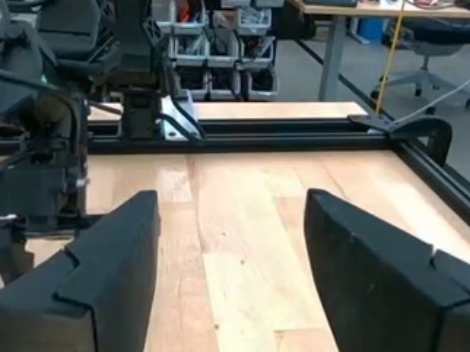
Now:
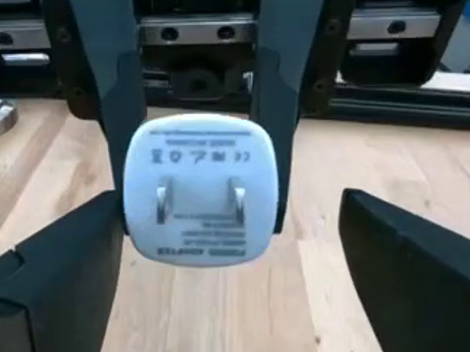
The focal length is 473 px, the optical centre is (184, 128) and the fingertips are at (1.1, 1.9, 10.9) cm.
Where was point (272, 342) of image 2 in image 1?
[181, 330]
